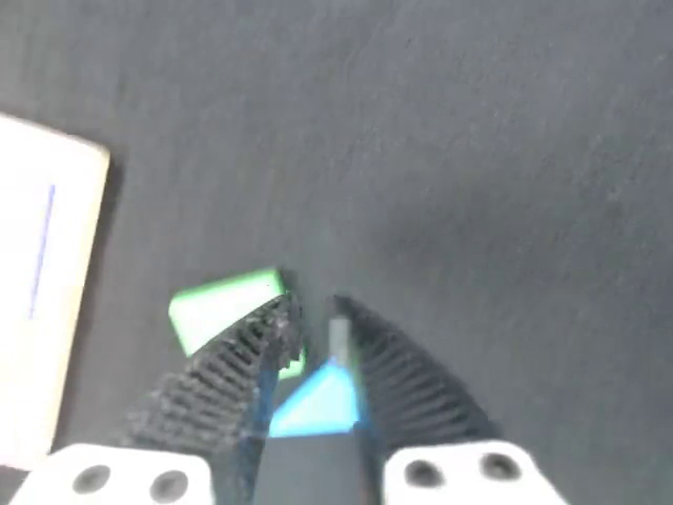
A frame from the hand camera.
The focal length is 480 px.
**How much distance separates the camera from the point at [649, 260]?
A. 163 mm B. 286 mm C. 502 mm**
A.

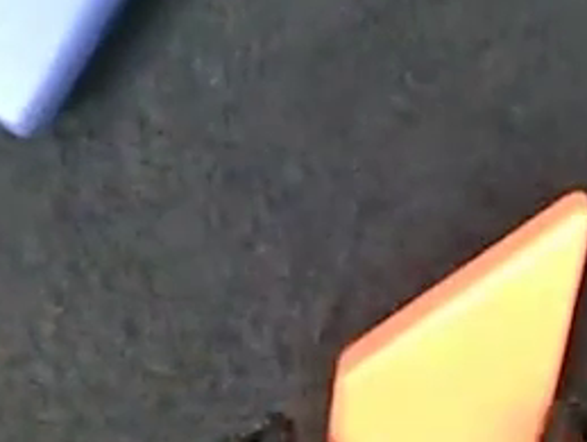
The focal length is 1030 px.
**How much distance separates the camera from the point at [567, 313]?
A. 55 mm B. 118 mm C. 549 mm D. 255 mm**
B.

